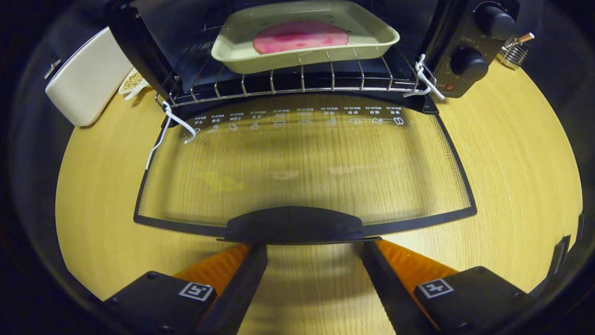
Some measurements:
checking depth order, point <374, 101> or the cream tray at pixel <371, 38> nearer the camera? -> The cream tray at pixel <371, 38>
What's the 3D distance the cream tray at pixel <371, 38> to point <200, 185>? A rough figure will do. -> 24 cm
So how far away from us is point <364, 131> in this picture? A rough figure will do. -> 21 cm
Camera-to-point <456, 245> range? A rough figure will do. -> 15 cm
